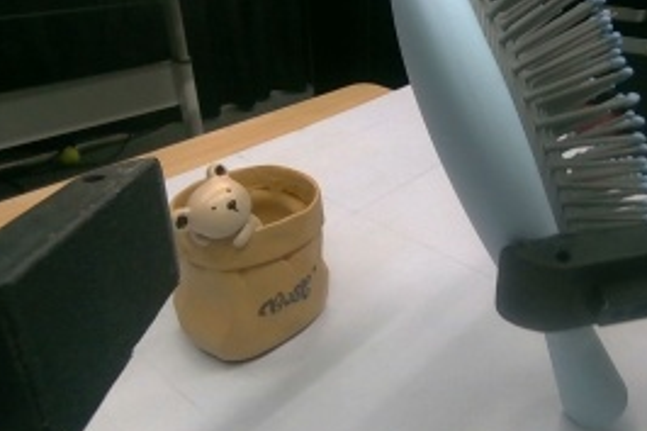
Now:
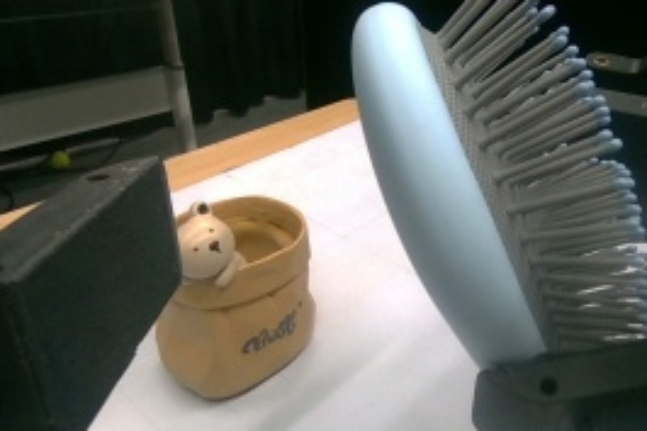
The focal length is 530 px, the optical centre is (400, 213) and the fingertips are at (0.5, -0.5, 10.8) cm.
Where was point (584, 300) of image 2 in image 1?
[594, 198]
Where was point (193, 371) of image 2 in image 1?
[211, 333]
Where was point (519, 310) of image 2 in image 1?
[539, 203]
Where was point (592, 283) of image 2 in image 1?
[602, 187]
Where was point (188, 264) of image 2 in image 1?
[206, 222]
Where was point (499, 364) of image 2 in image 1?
[520, 240]
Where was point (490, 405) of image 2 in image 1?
[511, 282]
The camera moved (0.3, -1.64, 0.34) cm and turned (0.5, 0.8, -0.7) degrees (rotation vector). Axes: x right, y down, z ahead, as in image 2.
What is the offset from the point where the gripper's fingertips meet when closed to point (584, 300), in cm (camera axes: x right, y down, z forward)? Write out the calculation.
In image 1: (594, 198)
Lens distortion: small
Without the rotation = (594, 198) rotated by (-0.5, -0.8, 0.7) degrees = (586, 205)
Parallax in y = 205 - 300 = -95 px
Pixels from centre = 205 - 213 = -8 px
Depth = (focal length * move down - pixels from centre * move ahead) / parallax = (530 * (-1.64) - (-8) * 0.34) / (-95) = (-869.2 - (-2.72)) / (-95) = -866.48 / (-95) = 9.1 cm
Right of the camera = (x - centre x) * depth / focal length = (584 - 400) * 9.1 / 530 = 3.2 cm
Down from the camera = (y - centre y) * depth / focal length = (300 - 213) * 9.1 / 530 = 1.5 cm
Offset = (right, down, depth) - fingertips = (3.2, 1.5, 9.1) - (0.5, -0.5, 10.8) = (2.7, 2.0, -1.7) cm
If I closed now, would that point be between the fingertips? maybe
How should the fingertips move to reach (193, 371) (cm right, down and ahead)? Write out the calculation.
In image 1: (211, 333)
Lens distortion: small
Without the rotation = (211, 333) rotated by (-0.5, -0.8, 0.7) degrees = (201, 336)
Parallax in y = 336 - 371 = -35 px
Pixels from centre = 336 - 213 = 123 px
Depth = (focal length * move down - pixels from centre * move ahead) / parallax = (530 * (-1.64) - 123 * 0.34) / (-35) = (-869.2 - 41.82) / (-35) = -911.02 / (-35) = 26.0 cm
Right of the camera = (x - centre x) * depth / focal length = (193 - 400) * 26.0 / 530 = -10.2 cm
Down from the camera = (y - centre y) * depth / focal length = (371 - 213) * 26.0 / 530 = 7.8 cm
Offset = (right, down, depth) - fingertips = (-10.2, 7.8, 26.0) - (0.5, -0.5, 10.8) = (-10.7, 8.3, 15.2) cm
If I closed now, would that point be between the fingertips? no
